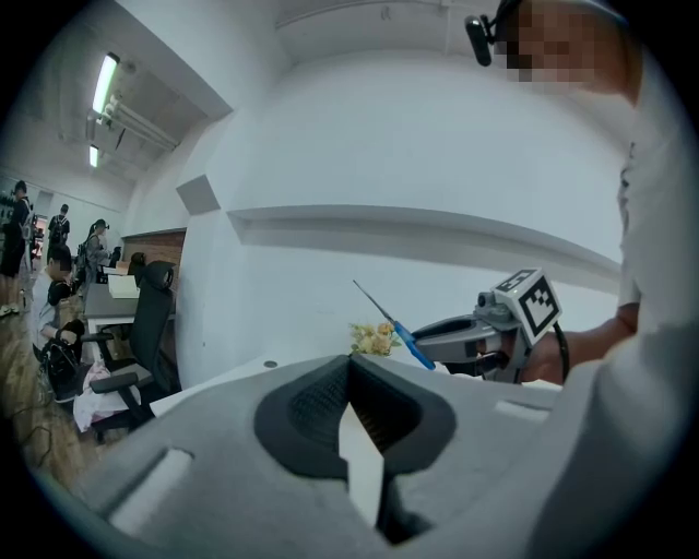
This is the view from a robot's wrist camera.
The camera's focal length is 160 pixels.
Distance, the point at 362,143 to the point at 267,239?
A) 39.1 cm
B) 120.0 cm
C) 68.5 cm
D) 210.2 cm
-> C
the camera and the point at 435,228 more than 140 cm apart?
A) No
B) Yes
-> A
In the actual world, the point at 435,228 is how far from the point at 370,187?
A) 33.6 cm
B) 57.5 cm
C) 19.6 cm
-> A
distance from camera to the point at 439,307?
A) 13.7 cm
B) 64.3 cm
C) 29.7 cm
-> B
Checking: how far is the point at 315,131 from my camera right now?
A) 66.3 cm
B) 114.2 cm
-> A
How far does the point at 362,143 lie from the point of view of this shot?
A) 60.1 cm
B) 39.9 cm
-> A
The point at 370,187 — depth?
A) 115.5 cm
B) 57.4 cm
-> B
